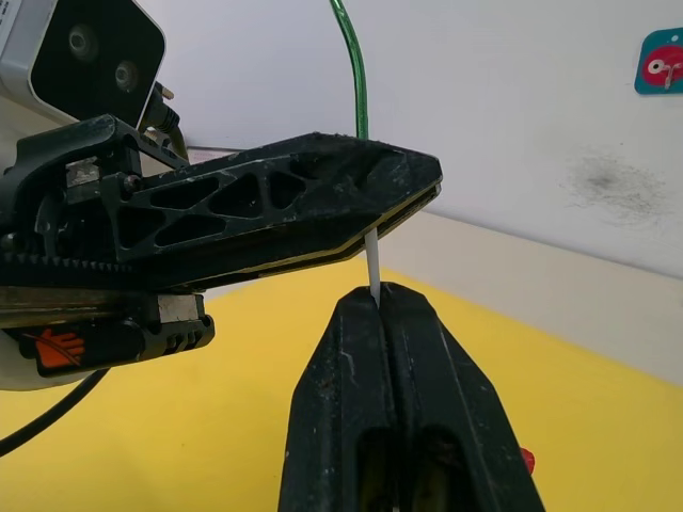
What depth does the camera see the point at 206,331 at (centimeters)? The camera is 11.7 cm from the point at 206,331.
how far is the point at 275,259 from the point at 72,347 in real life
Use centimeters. I'd say 5.0 cm.
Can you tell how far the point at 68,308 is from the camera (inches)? It's roughly 3.2 in from the lens.
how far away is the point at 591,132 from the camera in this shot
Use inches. I'd say 21.5 in.
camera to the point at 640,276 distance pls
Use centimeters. I'd say 52.9 cm.
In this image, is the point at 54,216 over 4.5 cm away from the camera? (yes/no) yes
